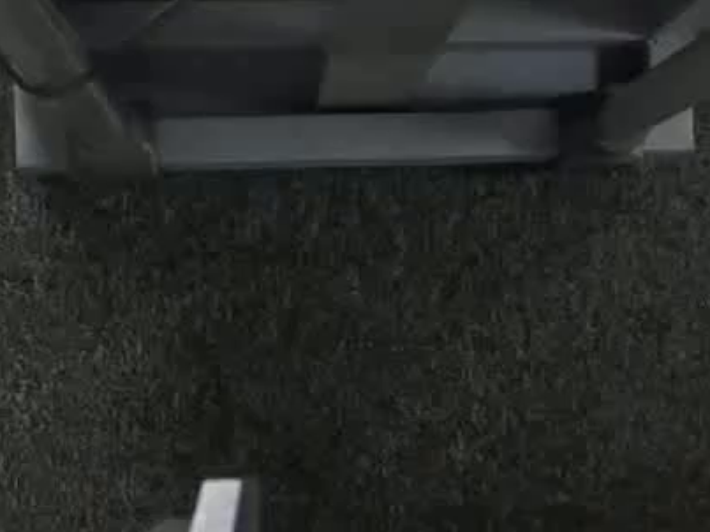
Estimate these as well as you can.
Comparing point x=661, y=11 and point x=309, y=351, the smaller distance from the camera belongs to point x=661, y=11.
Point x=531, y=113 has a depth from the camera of 4 feet.
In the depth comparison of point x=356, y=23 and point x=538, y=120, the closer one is point x=356, y=23.
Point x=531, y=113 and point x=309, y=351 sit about 1 foot from each other.
